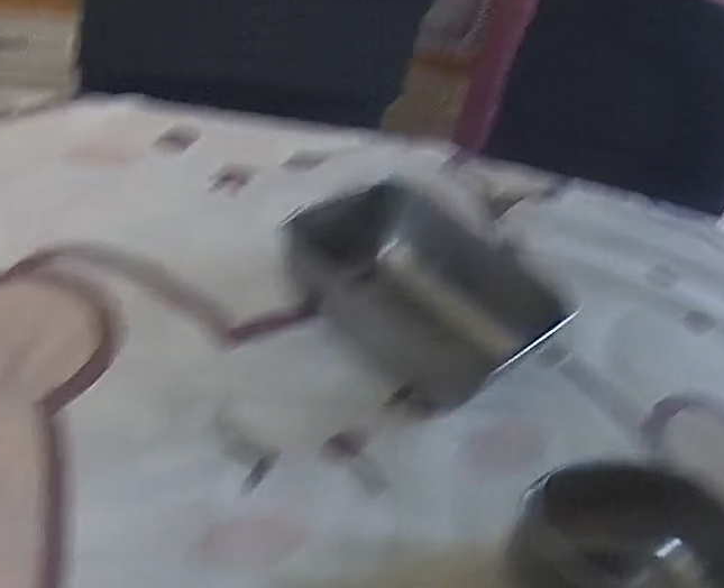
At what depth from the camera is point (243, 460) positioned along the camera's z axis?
1.190ft

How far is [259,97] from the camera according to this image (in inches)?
37.90

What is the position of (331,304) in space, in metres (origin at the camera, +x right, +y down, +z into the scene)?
(-0.015, 0.005, 0.419)

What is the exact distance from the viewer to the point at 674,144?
1080 mm

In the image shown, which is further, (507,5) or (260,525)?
(507,5)

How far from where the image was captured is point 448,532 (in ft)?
1.17

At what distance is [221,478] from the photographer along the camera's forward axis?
352 millimetres

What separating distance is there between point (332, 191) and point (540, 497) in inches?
10.89

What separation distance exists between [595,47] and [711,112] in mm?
185

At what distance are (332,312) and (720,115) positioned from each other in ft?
2.71

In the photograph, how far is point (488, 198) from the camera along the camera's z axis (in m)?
0.59

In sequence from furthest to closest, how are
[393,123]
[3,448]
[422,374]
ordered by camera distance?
[393,123] → [422,374] → [3,448]

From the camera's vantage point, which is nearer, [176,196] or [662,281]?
[176,196]

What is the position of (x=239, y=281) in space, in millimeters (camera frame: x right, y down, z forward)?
(-67, -8, 457)

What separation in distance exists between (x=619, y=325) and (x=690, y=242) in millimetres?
159

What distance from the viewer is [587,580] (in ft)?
1.00

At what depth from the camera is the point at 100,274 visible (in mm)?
436

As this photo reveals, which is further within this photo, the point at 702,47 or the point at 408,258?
the point at 702,47

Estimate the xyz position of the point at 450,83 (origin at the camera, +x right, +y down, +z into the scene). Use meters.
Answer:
(0.219, -0.553, 2.130)

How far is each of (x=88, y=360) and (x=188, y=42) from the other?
606mm

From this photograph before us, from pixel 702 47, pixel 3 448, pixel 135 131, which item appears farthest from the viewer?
pixel 702 47

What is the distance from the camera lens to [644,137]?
107.9 centimetres

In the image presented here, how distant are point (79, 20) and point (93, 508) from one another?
2.269ft
